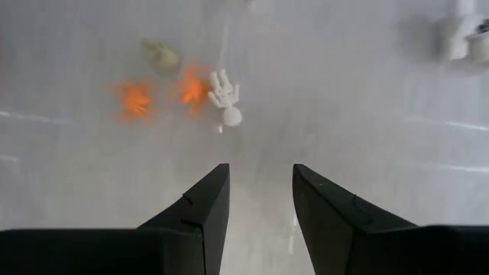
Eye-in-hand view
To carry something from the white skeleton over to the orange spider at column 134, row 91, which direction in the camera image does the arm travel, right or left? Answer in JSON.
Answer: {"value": "left"}
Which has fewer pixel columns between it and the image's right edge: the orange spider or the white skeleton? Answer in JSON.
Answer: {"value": "the white skeleton"}
